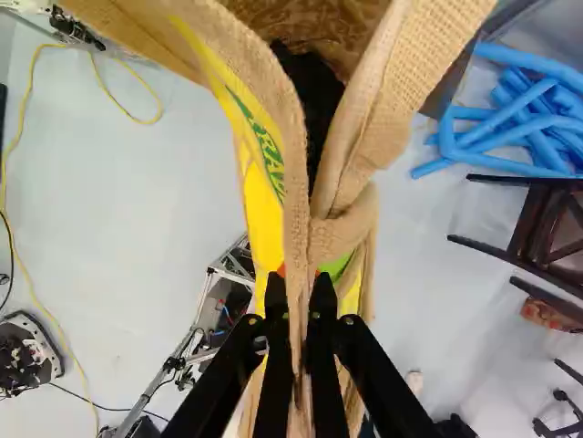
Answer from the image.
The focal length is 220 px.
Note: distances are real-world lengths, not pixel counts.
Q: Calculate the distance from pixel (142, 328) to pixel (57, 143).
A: approx. 118.0cm
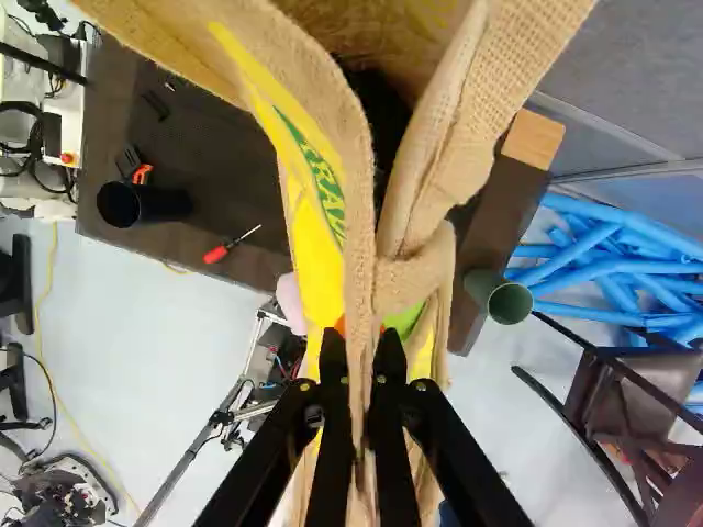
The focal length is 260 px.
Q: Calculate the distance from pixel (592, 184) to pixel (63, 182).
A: approx. 170.6cm
